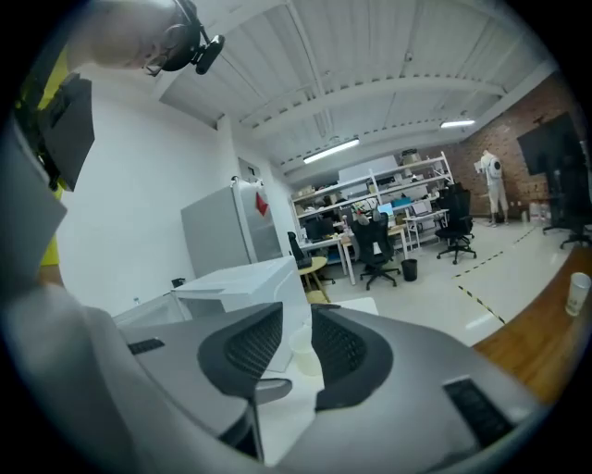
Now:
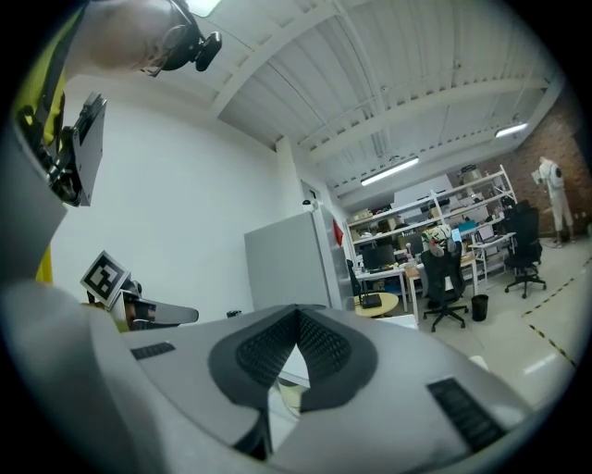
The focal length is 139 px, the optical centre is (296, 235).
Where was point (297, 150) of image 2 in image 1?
[238, 128]
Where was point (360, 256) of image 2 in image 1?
[303, 229]
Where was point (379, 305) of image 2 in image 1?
[310, 265]
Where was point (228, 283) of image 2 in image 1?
[170, 255]
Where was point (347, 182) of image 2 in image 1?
[292, 160]
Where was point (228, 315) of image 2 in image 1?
[174, 282]
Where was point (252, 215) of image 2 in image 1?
[189, 193]
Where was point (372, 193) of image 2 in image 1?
[316, 171]
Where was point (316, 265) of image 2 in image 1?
[237, 229]
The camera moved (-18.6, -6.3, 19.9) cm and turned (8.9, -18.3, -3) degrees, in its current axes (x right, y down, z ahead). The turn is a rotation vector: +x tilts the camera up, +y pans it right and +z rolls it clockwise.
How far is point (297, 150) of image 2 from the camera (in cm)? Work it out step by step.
Same point in image 1: (238, 128)
Lens distortion: too large to triangulate
Depth: about 177.5 cm
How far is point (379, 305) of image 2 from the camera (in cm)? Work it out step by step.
Same point in image 1: (310, 265)
Lens distortion: too large to triangulate
Depth: about 105.9 cm
